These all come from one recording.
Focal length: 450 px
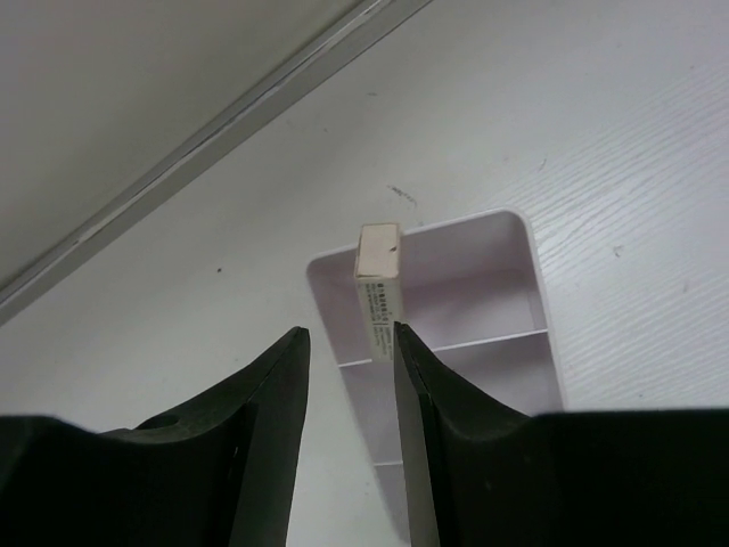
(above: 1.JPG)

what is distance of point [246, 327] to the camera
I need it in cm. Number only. 35.9
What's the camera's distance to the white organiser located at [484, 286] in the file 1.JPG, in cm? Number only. 29.4
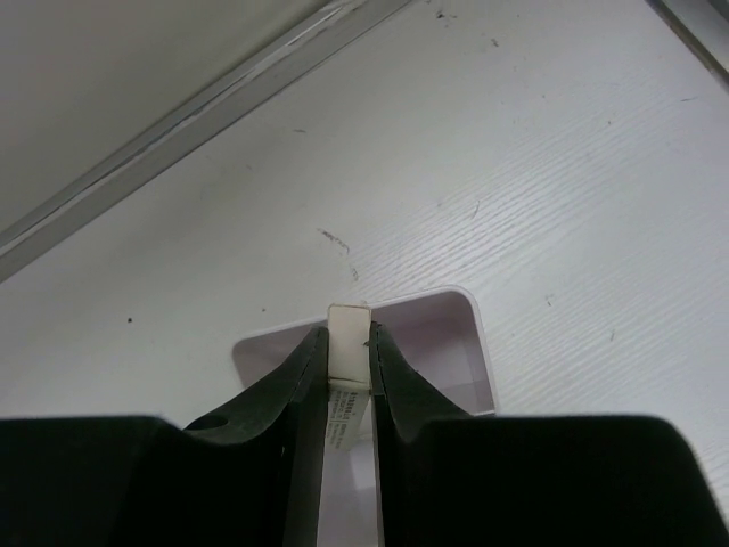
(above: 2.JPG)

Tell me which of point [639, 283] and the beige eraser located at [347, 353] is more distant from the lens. point [639, 283]
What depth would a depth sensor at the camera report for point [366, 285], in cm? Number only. 30.3
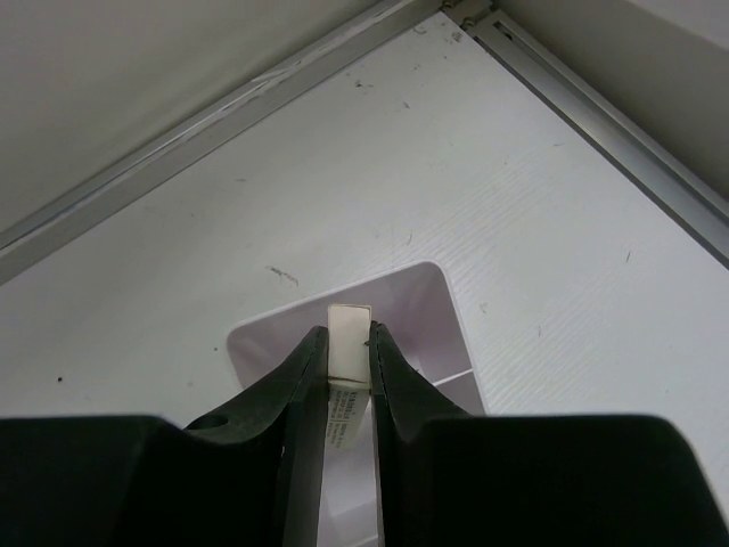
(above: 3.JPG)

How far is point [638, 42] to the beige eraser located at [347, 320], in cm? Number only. 36.4
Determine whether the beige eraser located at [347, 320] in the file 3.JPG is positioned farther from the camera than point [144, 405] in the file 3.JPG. No
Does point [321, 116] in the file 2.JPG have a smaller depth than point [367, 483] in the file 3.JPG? No
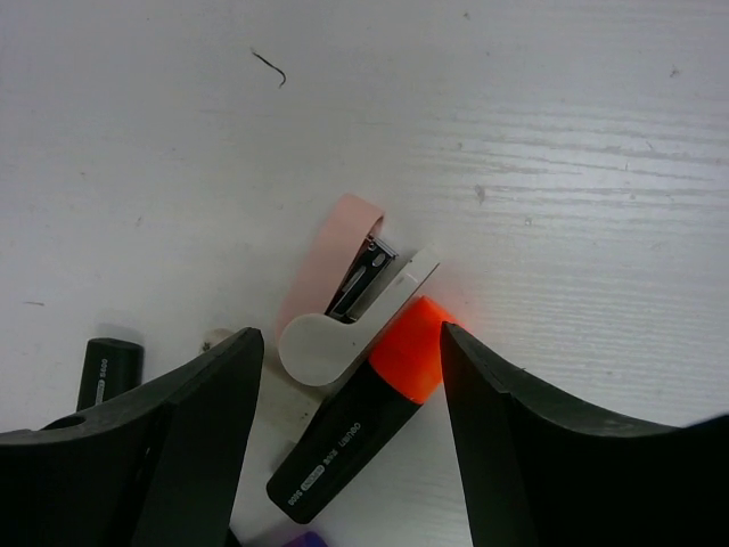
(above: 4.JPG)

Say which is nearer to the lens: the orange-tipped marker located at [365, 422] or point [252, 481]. orange-tipped marker located at [365, 422]
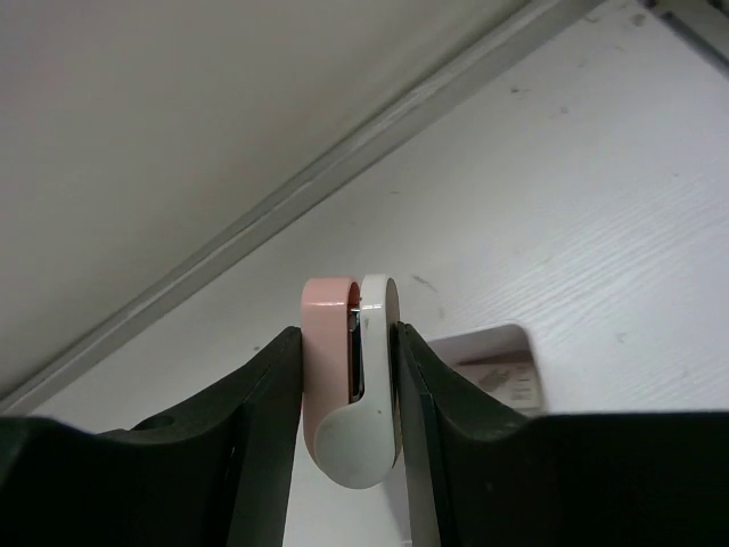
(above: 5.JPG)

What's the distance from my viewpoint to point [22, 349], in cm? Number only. 49.2
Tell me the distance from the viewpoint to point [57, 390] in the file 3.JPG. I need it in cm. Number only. 30.0
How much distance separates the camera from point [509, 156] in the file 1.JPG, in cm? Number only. 30.6
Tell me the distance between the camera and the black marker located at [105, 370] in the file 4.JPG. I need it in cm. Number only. 18.8
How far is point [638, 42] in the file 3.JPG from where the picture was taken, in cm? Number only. 35.0
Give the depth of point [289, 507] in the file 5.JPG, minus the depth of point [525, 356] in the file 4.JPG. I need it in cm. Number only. 19.4
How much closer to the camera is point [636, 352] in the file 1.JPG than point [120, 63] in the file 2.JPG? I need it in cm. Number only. 4.1
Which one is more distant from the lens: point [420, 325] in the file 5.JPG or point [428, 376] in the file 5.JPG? point [420, 325] in the file 5.JPG
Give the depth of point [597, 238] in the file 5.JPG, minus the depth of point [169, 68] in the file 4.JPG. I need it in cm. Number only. 13.7
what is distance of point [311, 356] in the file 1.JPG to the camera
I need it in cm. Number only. 33.7
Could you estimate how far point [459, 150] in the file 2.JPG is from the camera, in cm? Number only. 30.5
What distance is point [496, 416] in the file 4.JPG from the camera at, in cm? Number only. 8.8
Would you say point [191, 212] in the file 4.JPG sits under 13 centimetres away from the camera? No
